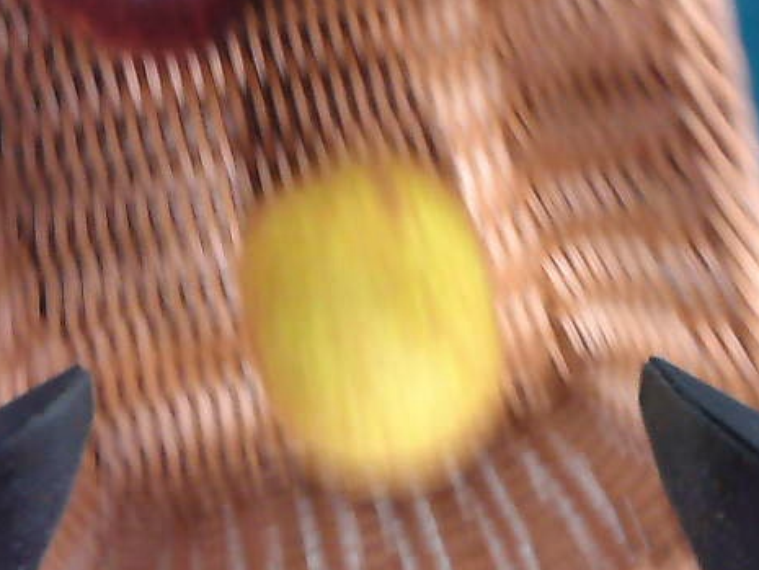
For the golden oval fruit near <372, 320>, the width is 2.2 inches.
